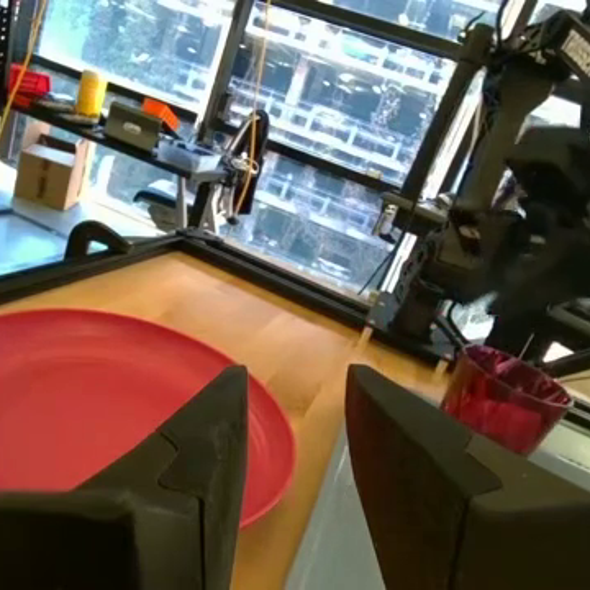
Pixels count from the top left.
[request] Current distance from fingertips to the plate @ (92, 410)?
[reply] 0.299 m.
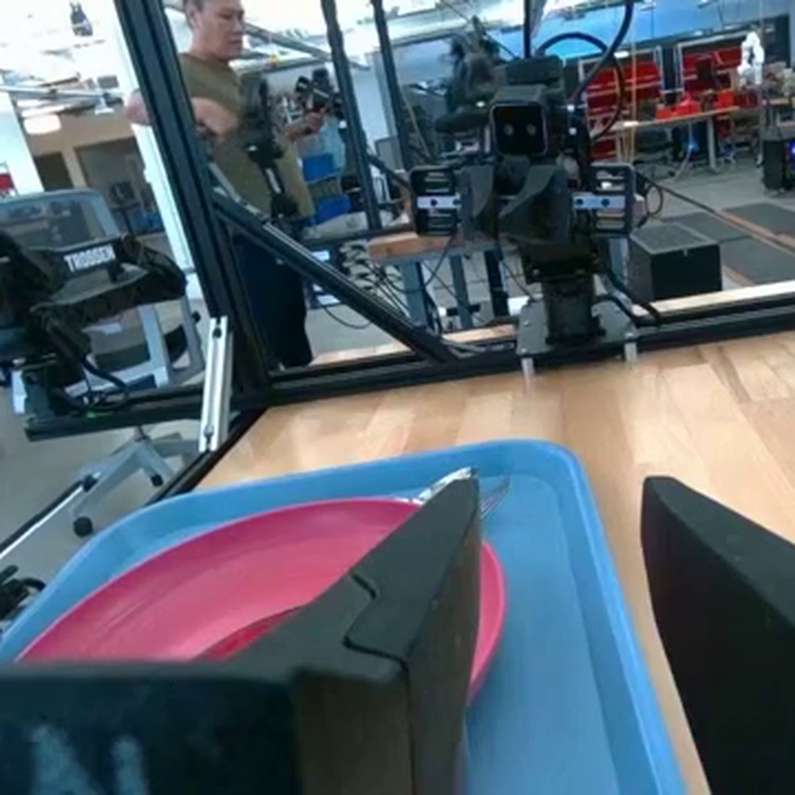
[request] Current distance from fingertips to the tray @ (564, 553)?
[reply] 0.337 m.
